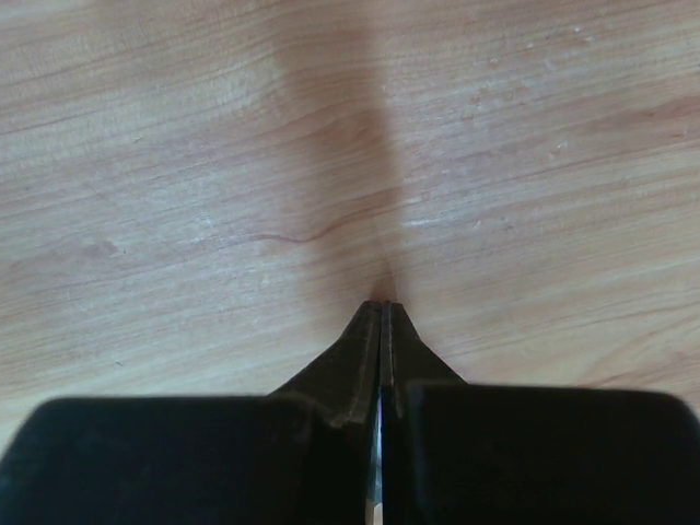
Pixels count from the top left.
(1) Hey, which is nearer the camera, point (293,153) or point (422,371)?
[A] point (422,371) [B] point (293,153)
Solution: A
(2) From the camera, how far is point (392,30)?
[A] 120 mm [B] 234 mm
Solution: A
(3) What distance is point (424,163) from the camera at?
[A] 134 mm [B] 278 mm
Solution: A
(4) Which is closer: point (458,272), point (479,91)?
[A] point (458,272) [B] point (479,91)
Solution: B
(5) How long would a straight line from point (415,20) to point (479,91) be?
Solution: 25 mm.
(6) From the camera, how far is point (415,20)?
[A] 70 mm [B] 119 mm
Solution: B
